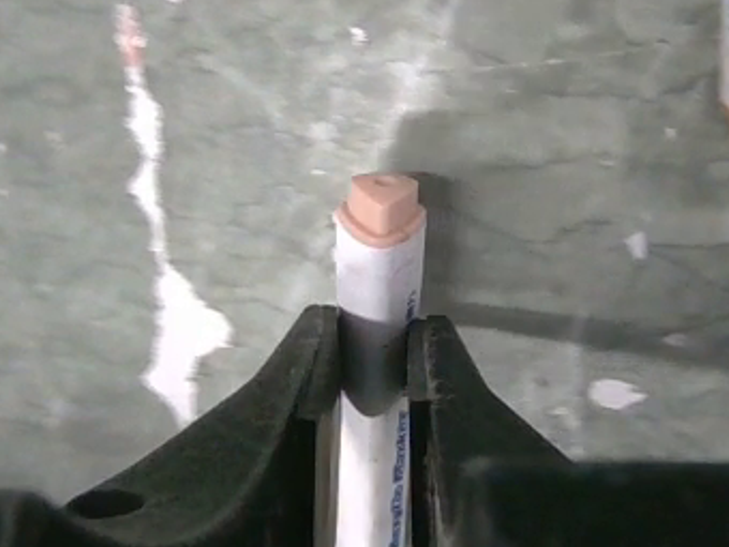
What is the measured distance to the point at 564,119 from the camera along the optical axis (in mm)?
133

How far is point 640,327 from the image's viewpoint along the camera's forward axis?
14.7 centimetres

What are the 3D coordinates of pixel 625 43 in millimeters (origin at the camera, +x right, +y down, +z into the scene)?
(36, -31, 124)

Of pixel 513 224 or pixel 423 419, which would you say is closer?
pixel 423 419

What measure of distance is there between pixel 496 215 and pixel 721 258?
3.4cm

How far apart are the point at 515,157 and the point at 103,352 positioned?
9.8cm

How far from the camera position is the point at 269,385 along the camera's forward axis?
0.371 ft

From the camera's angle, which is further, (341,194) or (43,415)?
(43,415)

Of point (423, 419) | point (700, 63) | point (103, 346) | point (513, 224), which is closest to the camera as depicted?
point (423, 419)

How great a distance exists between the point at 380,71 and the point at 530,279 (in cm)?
4.1

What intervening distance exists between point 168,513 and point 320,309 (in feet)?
0.254

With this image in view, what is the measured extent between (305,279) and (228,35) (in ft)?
0.146

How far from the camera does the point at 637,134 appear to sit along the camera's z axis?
13.0cm

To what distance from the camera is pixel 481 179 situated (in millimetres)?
142

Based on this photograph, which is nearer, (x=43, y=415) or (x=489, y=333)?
(x=489, y=333)

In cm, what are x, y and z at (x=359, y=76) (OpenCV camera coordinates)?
(-0.1, -3.0, 14.1)

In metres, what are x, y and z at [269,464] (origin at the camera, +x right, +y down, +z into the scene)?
(-0.009, 0.018, 0.088)

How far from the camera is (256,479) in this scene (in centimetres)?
8.5

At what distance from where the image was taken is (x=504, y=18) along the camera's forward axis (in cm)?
12.8

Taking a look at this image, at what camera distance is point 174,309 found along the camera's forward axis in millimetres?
180

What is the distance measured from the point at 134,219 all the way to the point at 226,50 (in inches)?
1.61

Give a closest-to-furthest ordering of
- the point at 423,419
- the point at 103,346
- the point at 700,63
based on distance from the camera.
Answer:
the point at 423,419
the point at 700,63
the point at 103,346

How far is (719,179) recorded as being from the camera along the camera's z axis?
0.129 m
